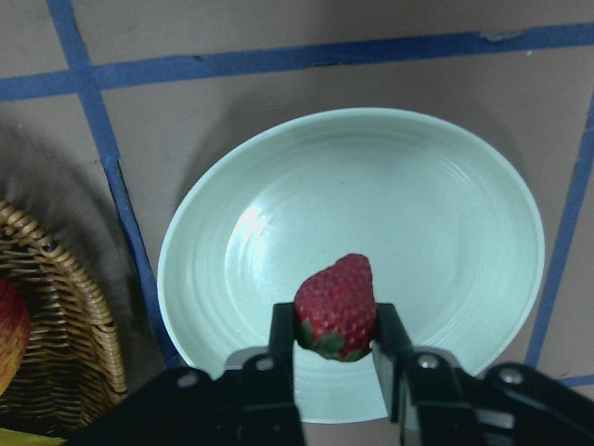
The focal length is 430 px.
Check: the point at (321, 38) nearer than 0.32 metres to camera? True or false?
True.
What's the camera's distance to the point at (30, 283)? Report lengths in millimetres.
Around 228 millimetres.
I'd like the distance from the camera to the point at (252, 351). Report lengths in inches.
The camera is 4.7 inches from the point at (252, 351).
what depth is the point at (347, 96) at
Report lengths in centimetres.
It's roughly 19.8 centimetres from the lens.
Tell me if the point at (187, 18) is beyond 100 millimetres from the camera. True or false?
True.
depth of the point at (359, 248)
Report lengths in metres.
0.231 metres.
